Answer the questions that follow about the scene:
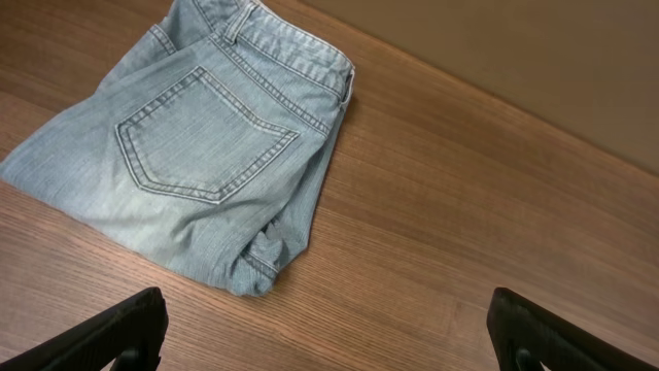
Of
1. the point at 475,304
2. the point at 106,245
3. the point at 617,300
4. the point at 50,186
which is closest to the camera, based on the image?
the point at 50,186

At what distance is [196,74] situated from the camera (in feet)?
1.107

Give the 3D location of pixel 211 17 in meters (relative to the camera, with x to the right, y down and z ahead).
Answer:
(-0.124, -0.178, 0.349)

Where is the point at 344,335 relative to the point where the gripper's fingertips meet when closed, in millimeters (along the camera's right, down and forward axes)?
(15, 106, 216)

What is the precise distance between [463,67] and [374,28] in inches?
4.97

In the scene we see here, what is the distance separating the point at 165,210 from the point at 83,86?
187 millimetres

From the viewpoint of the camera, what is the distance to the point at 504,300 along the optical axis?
0.087 meters

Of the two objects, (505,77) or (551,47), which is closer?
(551,47)

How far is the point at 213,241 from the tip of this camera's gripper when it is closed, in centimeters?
19.8

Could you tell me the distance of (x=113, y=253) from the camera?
0.294 m

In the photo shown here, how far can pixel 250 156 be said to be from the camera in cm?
30.7

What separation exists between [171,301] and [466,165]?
35.0 cm

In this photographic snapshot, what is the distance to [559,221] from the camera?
407mm

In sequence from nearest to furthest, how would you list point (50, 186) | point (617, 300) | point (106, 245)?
point (50, 186) < point (106, 245) < point (617, 300)

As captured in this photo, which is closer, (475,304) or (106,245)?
(106,245)

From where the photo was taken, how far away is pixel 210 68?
0.344 metres

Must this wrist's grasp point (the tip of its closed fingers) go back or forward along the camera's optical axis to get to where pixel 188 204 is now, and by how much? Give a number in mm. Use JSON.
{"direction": "forward", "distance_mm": 173}

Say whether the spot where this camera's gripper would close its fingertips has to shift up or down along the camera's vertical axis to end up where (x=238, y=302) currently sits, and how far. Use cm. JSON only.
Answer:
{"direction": "down", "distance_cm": 7.1}

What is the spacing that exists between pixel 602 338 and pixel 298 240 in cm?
35.7

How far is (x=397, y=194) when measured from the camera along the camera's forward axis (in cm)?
37.3

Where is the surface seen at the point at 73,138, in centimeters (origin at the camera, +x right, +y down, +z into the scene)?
(-21.0, -3.9, 27.2)

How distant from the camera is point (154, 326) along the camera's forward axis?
0.294 feet

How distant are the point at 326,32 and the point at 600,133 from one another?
38.9cm

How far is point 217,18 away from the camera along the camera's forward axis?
0.349 metres

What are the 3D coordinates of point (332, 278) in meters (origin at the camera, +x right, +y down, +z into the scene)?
(0.002, 0.090, 0.327)

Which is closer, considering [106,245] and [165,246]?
[165,246]

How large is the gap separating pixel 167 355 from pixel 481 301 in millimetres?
306
